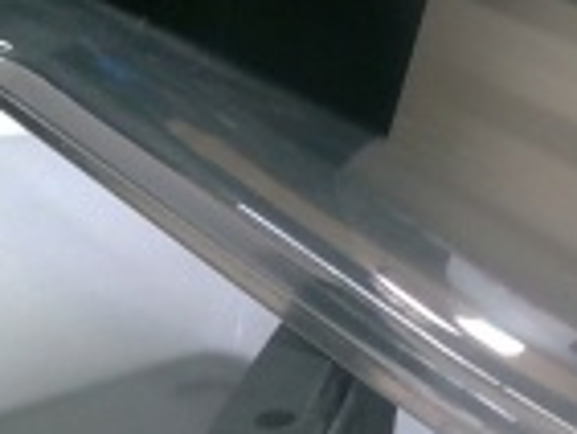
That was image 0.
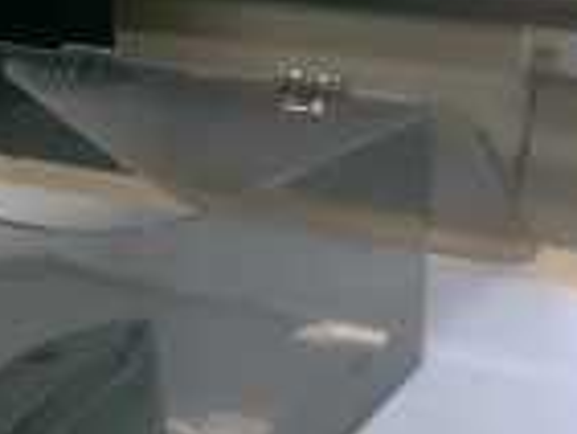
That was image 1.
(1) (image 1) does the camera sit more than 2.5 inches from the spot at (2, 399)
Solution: Yep
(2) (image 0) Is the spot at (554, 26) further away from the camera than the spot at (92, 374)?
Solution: Yep
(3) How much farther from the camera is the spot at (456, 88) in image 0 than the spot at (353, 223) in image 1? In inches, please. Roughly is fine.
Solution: 56 inches
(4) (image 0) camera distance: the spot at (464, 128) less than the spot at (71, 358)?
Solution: Nope
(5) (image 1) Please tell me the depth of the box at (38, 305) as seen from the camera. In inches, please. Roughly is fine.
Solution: Around 8 inches
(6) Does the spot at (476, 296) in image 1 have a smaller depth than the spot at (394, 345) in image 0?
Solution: Nope
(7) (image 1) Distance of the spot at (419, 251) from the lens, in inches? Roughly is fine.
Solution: Around 12 inches
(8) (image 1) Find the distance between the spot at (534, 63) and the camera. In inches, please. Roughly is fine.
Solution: Around 56 inches
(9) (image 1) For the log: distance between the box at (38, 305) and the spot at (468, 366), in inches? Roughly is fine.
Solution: Around 7 inches
